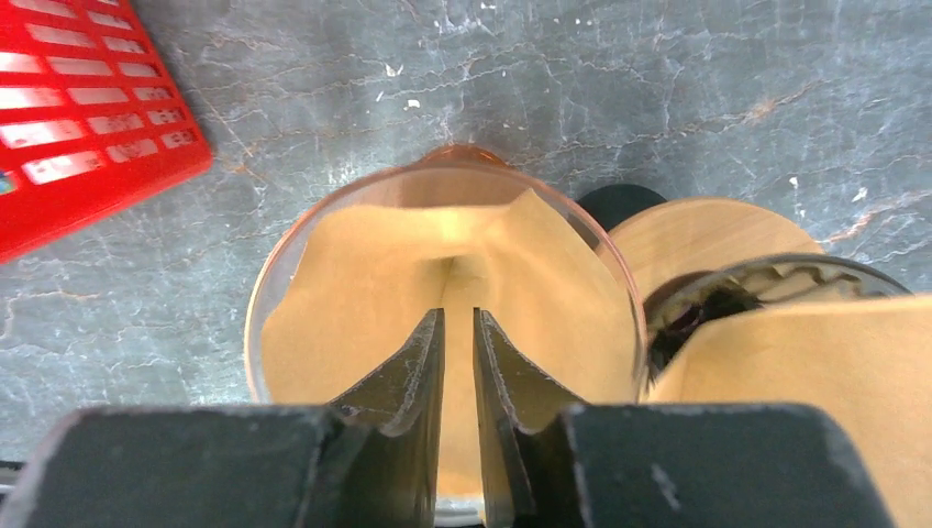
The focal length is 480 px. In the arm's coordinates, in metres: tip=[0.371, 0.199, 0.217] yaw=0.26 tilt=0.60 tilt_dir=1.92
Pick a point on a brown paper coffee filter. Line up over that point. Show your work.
Brown paper coffee filter: at (836, 356)
Where the gripper would land: (476, 211)
Offset right in the picture ~ 0.127 m
Offset up in the picture ~ -0.016 m
Picture right, in the arm's axes = (cos(yaw), sin(yaw)) = (cos(0.26), sin(0.26)) = (0.966, 0.257)
Picture up, in the arm's axes = (-sin(yaw), cos(yaw)) = (-0.257, 0.966)
Move = offset right * picture right + offset up * picture up = 0.127 * (0.966, 0.257) + (-0.016) * (-0.257, 0.966) = (0.127, 0.017) m
New position = tip + move = (0.371, 0.199) + (0.127, 0.017) = (0.498, 0.216) m
Length of the move = sqrt(0.127**2 + 0.017**2) = 0.128 m
Lined up before moving (within 0.02 m)? 0.128 >= 0.02, so no
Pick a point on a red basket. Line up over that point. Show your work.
Red basket: at (101, 138)
Where the gripper would land: (476, 211)
Offset right in the picture ~ -0.179 m
Offset up in the picture ~ 0.056 m
Picture right, in the arm's axes = (cos(yaw), sin(yaw)) = (cos(0.26), sin(0.26)) = (0.966, 0.257)
Picture up, in the arm's axes = (-sin(yaw), cos(yaw)) = (-0.257, 0.966)
Move = offset right * picture right + offset up * picture up = -0.179 * (0.966, 0.257) + 0.056 * (-0.257, 0.966) = (-0.187, 0.008) m
New position = tip + move = (0.371, 0.199) + (-0.187, 0.008) = (0.184, 0.207) m
Length of the move = sqrt((-0.187)**2 + 0.008**2) = 0.187 m
Lined up before moving (within 0.02 m)? 0.187 >= 0.02, so no
